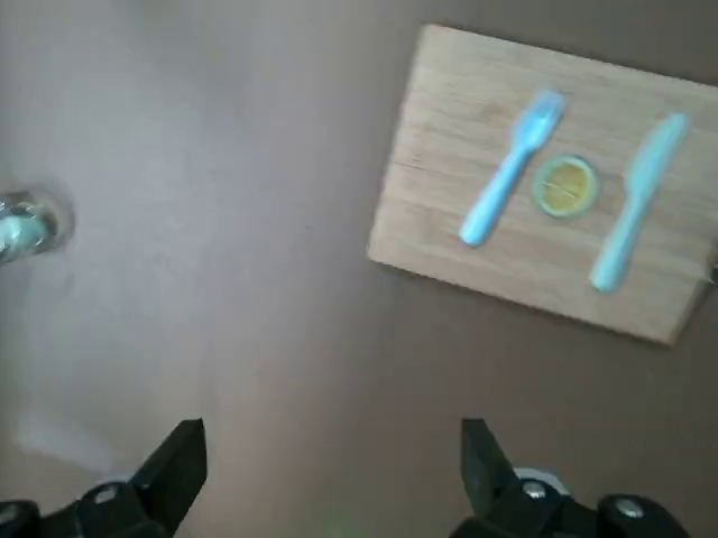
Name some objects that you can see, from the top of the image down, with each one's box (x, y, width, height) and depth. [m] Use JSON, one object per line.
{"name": "wooden cutting board", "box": [369, 26, 349, 317], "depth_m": 0.406}
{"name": "lemon slice", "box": [533, 155, 65, 62], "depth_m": 0.409}
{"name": "clear plastic bottle", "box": [0, 187, 74, 78], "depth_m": 0.535}

